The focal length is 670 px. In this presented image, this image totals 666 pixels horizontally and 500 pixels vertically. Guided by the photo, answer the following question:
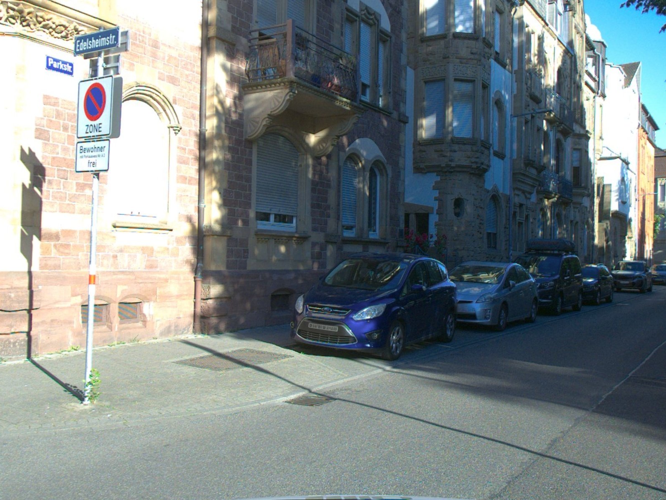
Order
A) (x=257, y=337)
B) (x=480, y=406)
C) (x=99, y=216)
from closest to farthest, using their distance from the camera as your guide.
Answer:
(x=480, y=406) → (x=99, y=216) → (x=257, y=337)

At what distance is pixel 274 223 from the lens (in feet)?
46.4

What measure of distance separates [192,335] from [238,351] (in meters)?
1.65

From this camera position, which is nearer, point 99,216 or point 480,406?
point 480,406

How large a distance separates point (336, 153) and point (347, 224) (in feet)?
6.93

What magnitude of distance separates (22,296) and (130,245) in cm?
210

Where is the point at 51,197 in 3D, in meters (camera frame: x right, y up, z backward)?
(-4.03, 0.71, -9.55)

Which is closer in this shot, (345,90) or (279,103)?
(279,103)

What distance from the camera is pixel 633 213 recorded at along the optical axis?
55816mm

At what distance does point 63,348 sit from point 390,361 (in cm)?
489

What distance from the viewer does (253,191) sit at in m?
13.1

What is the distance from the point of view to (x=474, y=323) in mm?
14795

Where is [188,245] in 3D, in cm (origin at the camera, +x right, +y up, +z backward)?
(-258, 8, -1198)

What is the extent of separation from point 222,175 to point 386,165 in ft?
23.6

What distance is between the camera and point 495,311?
14.9 metres

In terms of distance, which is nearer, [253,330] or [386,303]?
[386,303]

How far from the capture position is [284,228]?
14.4 m

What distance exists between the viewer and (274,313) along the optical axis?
549 inches

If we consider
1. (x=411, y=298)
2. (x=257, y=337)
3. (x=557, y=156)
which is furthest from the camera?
(x=557, y=156)

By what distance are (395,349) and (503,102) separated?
19298 millimetres

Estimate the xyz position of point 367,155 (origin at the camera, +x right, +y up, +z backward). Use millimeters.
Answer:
(892, 2365, -17574)

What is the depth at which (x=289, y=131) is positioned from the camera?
14193mm

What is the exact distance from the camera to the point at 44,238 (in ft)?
31.1
